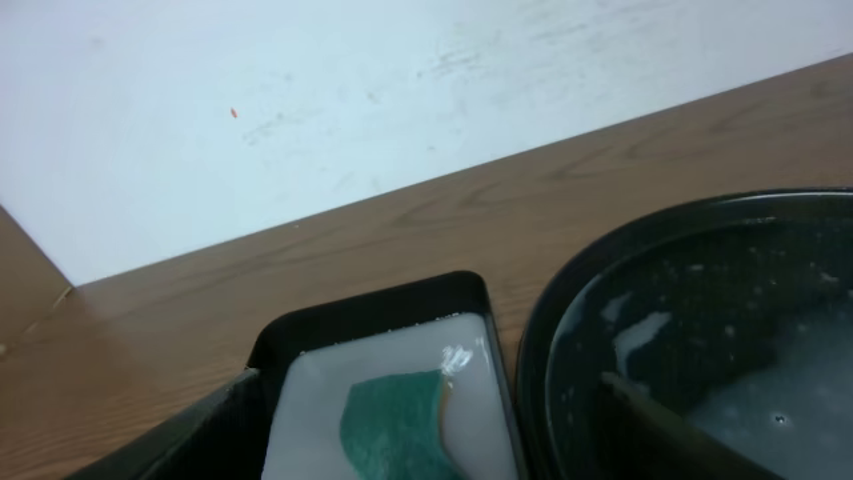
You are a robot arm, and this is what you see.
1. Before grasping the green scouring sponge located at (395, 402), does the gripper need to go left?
yes
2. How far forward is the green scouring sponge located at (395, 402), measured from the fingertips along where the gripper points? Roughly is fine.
About 5 inches along the axis.
